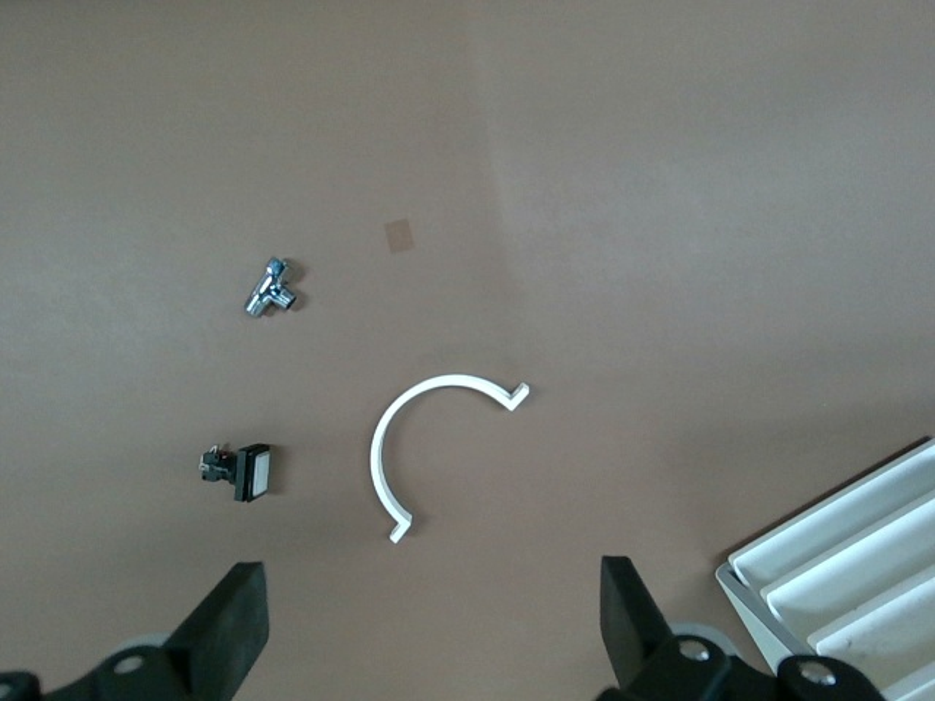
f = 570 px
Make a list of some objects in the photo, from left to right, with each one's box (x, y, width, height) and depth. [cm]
black electrical switch: [200, 444, 70, 58], 52.6 cm
metal tee pipe fitting: [245, 257, 50, 60], 53.5 cm
white curved plastic part: [370, 374, 160, 169], 53.7 cm

